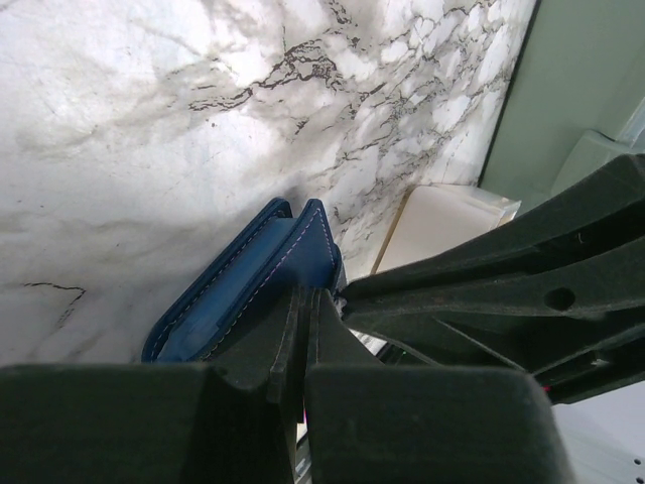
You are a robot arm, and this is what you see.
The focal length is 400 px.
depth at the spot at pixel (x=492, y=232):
16 centimeters
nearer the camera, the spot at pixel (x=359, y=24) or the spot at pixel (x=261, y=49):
The spot at pixel (x=261, y=49)
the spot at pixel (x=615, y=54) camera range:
32 centimeters
